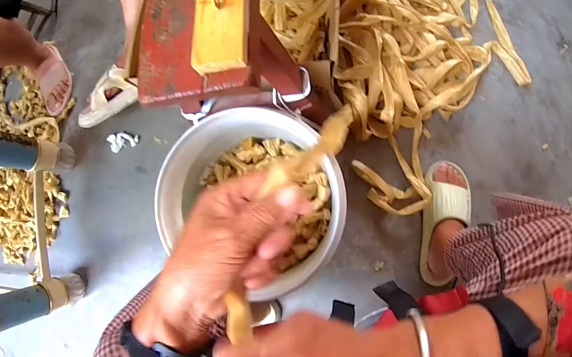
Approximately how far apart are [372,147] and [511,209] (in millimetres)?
312

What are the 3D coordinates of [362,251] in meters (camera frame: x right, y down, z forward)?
(0.156, 0.150, 0.667)

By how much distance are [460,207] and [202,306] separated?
0.543 meters

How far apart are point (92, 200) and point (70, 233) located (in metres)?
0.120

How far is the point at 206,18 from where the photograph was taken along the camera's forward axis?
26.7cm

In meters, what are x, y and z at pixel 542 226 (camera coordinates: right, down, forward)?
(0.283, 0.047, 0.291)

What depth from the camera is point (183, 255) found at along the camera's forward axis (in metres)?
0.204

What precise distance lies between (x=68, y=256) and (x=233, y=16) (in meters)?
0.798

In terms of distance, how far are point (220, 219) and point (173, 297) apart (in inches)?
2.37

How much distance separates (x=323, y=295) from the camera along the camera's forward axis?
65.7 cm

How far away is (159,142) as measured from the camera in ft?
2.408

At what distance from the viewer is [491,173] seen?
0.643m

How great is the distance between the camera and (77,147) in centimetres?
76.6

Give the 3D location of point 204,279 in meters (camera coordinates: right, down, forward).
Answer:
(-0.052, 0.062, 0.199)

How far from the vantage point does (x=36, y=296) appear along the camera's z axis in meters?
0.560

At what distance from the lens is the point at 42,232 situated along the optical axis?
2.122 feet

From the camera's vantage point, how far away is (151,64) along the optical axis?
0.294 metres
